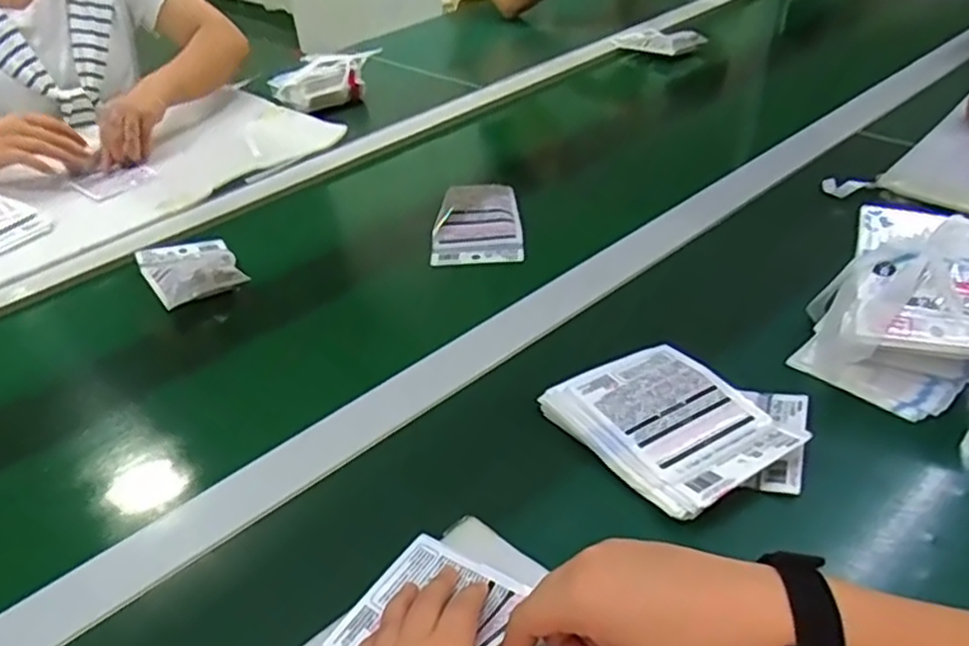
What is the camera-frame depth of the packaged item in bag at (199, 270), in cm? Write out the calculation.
Edges: (147, 283), (233, 253)
Physical size across the line of sight ≈ 10.0 cm
Size in the image = √((233 - 147)² + (283 - 253)²) = 91 px
Focal length ≈ 720 px
Depth = focal length × physical size / size in the image = 720 × 10.0 / 91 = 79.1 cm
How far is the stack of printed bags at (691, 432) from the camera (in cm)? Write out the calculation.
Edges: (538, 398), (810, 437)
Physical size across the line of sight ≈ 20.1 cm
Size in the image = √((810 - 538)² + (437 - 398)²) = 275 px
Depth = focal length × physical size / size in the image = 720 × 20.1 / 275 = 52.6 cm
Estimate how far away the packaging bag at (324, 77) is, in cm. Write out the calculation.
Edges: (267, 83), (381, 50)
Physical size across the line of sight ≈ 19.1 cm
Size in the image = √((381 - 267)² + (83 - 50)²) = 119 px
Depth = focal length × physical size / size in the image = 720 × 19.1 / 119 = 115.6 cm
